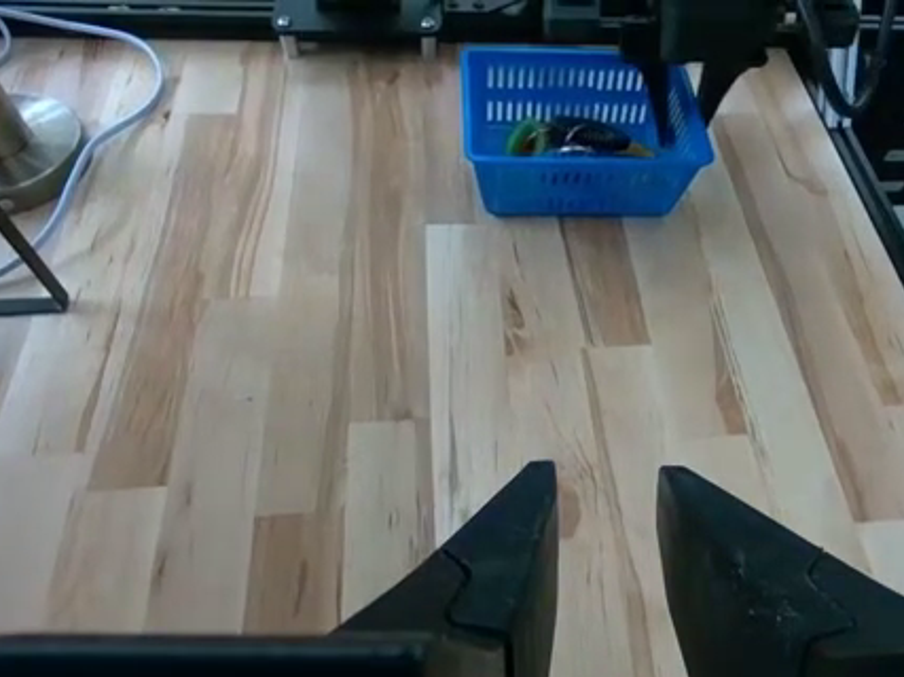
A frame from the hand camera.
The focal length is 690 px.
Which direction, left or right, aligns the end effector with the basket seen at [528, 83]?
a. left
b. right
a
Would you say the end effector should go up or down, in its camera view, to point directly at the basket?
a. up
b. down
a
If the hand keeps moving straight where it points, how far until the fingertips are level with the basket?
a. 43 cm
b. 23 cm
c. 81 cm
a
